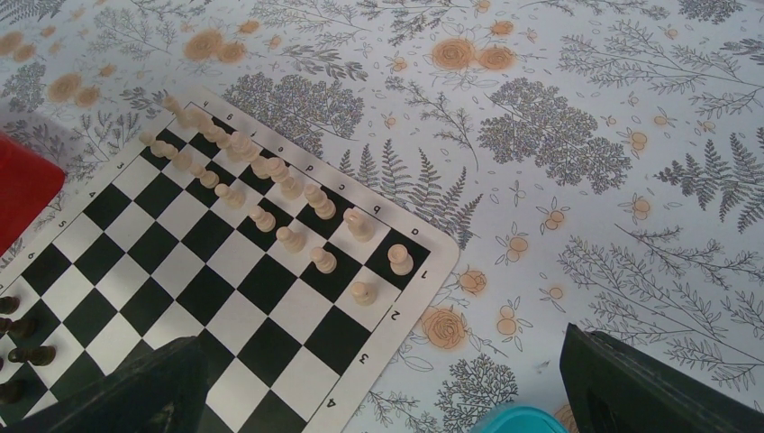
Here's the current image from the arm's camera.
Of the board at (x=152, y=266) and the small dark pawn at (x=9, y=301), the fingertips are closer to the board.
